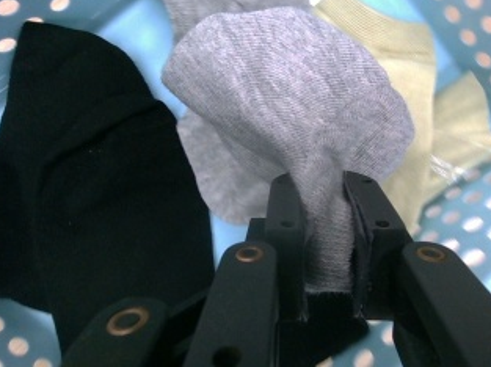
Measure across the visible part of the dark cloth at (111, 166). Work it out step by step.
Actual span ≈ 12.7 cm
Edge pixels: (55, 322), (143, 80)
Apparent span = √((143 − 55)² + (322 − 80)²) = 258 px
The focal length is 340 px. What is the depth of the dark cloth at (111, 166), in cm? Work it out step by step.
Distance from the camera = focal length × actual span ÷ apparent span = 340 × 12.7 ÷ 258 = 16.7 cm
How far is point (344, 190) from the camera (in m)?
0.105
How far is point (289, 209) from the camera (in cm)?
8.6
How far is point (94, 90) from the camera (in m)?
0.160
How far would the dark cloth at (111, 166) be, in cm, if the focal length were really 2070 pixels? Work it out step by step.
Distance from the camera = focal length × actual span ÷ apparent span = 2070 × 12.7 ÷ 258 = 101.9 cm
